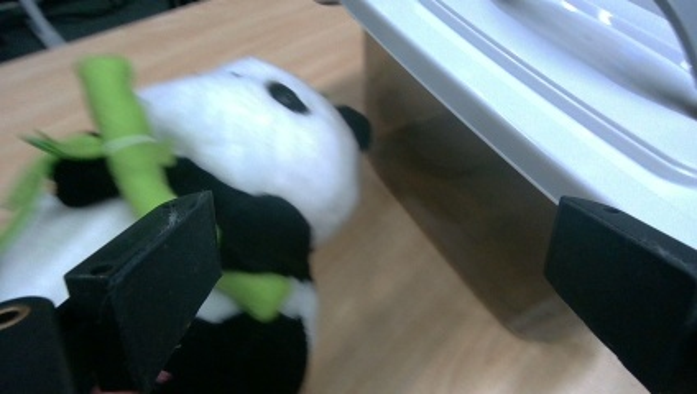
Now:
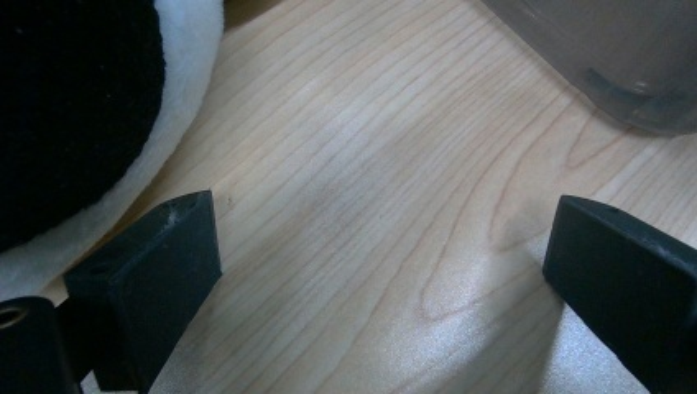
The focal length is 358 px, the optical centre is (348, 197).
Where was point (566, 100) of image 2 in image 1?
[488, 315]
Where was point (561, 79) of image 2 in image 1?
[485, 299]
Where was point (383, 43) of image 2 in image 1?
[384, 275]
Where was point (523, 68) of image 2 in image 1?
[464, 291]
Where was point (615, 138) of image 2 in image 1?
[514, 341]
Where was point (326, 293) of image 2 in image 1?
out of view
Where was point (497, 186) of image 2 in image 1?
[450, 375]
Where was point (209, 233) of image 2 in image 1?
on the gripper
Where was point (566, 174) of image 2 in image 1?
[487, 366]
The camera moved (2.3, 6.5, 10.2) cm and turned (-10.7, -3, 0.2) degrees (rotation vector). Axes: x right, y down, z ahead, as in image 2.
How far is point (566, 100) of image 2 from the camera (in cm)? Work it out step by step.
Match in image 1: (488, 315)
Lens distortion: small
With the camera's turn undone = (488, 315) rotated by (10.7, 3, -0.2) degrees = (504, 246)
Parallax in y = 246 - 100 = 146 px
Pixels from centre = 246 - 197 = 49 px
Depth = (focal length · move down - pixels from centre · move ahead) / parallax = (358 · 6.5 - 49 · 10.2) / 146 = (2327 - 499.8) / 146 = 1827.2 / 146 = 12.5 cm
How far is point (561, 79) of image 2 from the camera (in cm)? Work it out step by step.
Match in image 1: (485, 299)
Lens distortion: small
With the camera's turn undone = (485, 299) rotated by (10.7, 3, -0.2) degrees = (502, 230)
Parallax in y = 230 - 79 = 151 px
Pixels from centre = 230 - 197 = 33 px
Depth = (focal length · move down - pixels from centre · move ahead) / parallax = (358 · 6.5 - 33 · 10.2) / 151 = (2327 - 336.6) / 151 = 1990.4 / 151 = 13.2 cm
